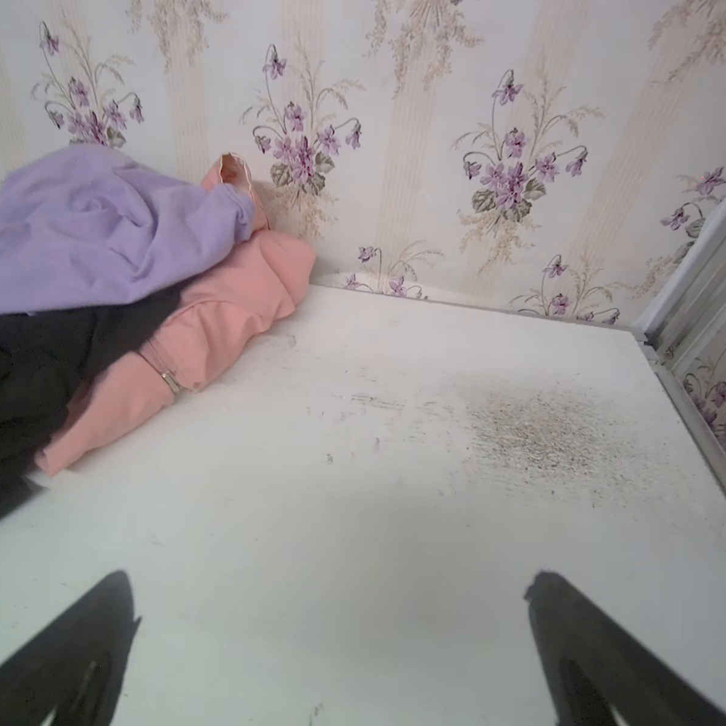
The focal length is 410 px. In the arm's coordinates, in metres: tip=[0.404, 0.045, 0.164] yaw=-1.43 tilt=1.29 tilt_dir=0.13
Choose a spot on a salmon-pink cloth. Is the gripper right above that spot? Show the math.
Salmon-pink cloth: pixel (250, 291)
Going straight down, the gripper lands at: (308, 719)
Gap right in the image ≈ -0.058 m
Gap up in the image ≈ 0.263 m
Image right, in the arm's axes = (cos(yaw), sin(yaw)) = (cos(-1.43), sin(-1.43)) = (0.140, -0.990)
Image up, in the arm's axes = (-sin(yaw), cos(yaw)) = (0.990, 0.140)
Move = gap right × image right + gap up × image up = -0.058 × (0.140, -0.990) + 0.263 × (0.990, 0.140) = (0.252, 0.094) m
Target = tip + move = (0.404, 0.045) + (0.252, 0.094) = (0.656, 0.139) m
Length of the move = √(0.252² + 0.094²) = 0.269 m
Lined up (within 0.02 m)? 0.269 ≥ 0.02, so no
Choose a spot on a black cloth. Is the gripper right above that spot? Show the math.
Black cloth: pixel (0, 371)
Going straight down, the gripper lands at: (308, 719)
Gap right in the image ≈ -0.205 m
Gap up in the image ≈ 0.156 m
Image right, in the arm's axes = (cos(yaw), sin(yaw)) = (cos(-1.43), sin(-1.43)) = (0.140, -0.990)
Image up, in the arm's axes = (-sin(yaw), cos(yaw)) = (0.990, 0.140)
Move = gap right × image right + gap up × image up = -0.205 × (0.140, -0.990) + 0.156 × (0.990, 0.140) = (0.126, 0.225) m
Target = tip + move = (0.404, 0.045) + (0.126, 0.225) = (0.530, 0.270) m
Length of the move = √(0.126² + 0.225²) = 0.258 m
Lined up (within 0.02 m)? 0.258 ≥ 0.02, so no
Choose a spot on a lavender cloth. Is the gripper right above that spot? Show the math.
Lavender cloth: pixel (97, 230)
Going straight down, the gripper lands at: (308, 719)
Gap right in the image ≈ -0.177 m
Gap up in the image ≈ 0.269 m
Image right, in the arm's axes = (cos(yaw), sin(yaw)) = (cos(-1.43), sin(-1.43)) = (0.140, -0.990)
Image up, in the arm's axes = (-sin(yaw), cos(yaw)) = (0.990, 0.140)
Move = gap right × image right + gap up × image up = -0.177 × (0.140, -0.990) + 0.269 × (0.990, 0.140) = (0.242, 0.213) m
Target = tip + move = (0.404, 0.045) + (0.242, 0.213) = (0.646, 0.258) m
Length of the move = √(0.242² + 0.213²) = 0.322 m
Lined up (within 0.02 m)? 0.322 ≥ 0.02, so no
